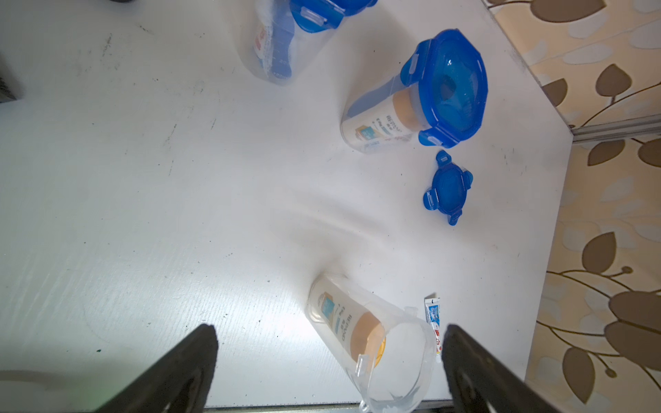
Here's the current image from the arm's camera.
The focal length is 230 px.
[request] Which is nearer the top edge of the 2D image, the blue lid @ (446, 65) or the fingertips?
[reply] The blue lid @ (446, 65) is nearer the top of the 2D image than the fingertips.
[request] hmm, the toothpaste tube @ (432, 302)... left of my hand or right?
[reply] Hmm, right.
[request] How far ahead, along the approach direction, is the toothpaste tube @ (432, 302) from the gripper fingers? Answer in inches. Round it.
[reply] Roughly 9 inches ahead of the tips.
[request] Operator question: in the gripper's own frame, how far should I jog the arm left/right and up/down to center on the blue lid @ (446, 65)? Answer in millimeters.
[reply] The sideways and vertical offset from the gripper's axis to the blue lid @ (446, 65) is 105 millimeters to the right and 101 millimeters up.
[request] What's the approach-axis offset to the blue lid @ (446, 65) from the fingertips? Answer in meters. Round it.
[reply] 0.18 meters.
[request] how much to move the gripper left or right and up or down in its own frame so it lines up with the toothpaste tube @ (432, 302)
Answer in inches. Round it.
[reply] Shift 7 inches to the right and 9 inches down.
